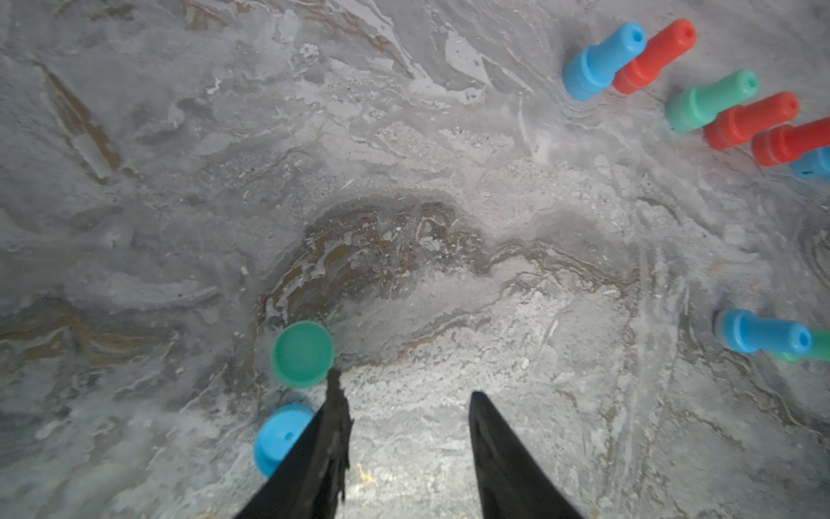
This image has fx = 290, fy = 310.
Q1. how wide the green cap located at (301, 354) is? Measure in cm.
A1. 2.6

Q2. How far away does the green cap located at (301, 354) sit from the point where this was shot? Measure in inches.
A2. 5.1

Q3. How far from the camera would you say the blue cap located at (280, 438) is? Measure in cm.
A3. 12.2

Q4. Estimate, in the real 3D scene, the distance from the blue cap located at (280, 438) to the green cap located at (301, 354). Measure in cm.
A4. 3.2

